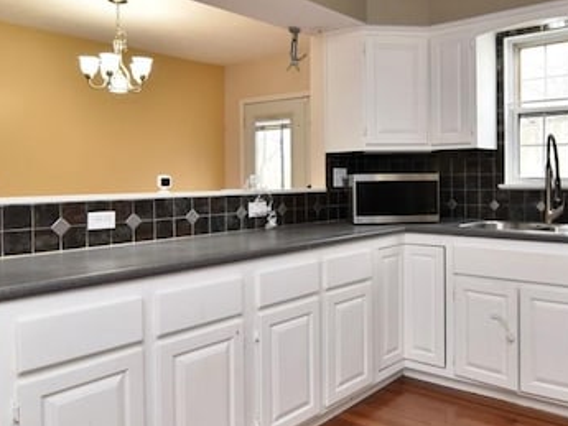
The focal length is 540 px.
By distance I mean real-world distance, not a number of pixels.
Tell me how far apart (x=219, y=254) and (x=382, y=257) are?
1064 millimetres

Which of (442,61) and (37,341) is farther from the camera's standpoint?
(442,61)

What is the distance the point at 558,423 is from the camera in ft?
7.88

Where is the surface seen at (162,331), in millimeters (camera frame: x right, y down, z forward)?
(-392, 392, 1931)

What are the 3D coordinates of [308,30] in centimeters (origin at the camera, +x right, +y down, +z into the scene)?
(16, -117, 339)

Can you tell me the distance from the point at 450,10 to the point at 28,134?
3556mm

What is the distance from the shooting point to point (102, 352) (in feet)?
5.88

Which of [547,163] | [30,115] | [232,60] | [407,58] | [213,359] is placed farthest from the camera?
[232,60]

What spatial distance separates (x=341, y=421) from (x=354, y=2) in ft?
7.59

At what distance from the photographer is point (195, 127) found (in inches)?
239

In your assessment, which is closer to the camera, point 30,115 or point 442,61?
point 442,61

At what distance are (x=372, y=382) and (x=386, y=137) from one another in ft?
4.67

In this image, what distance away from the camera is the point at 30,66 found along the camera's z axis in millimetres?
4828

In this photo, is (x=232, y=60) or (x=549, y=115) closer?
(x=549, y=115)

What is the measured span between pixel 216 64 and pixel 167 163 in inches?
50.9

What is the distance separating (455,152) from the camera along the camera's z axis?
3.40 meters

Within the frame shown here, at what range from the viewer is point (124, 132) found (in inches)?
215

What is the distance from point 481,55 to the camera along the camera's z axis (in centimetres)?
303

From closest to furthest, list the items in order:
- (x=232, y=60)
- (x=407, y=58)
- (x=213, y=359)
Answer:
(x=213, y=359)
(x=407, y=58)
(x=232, y=60)

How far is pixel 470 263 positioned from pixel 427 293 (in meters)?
0.32

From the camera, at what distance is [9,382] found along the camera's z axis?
5.33ft

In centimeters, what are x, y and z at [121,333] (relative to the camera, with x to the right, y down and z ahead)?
(-49, 37, 183)

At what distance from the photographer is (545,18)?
2.68 meters
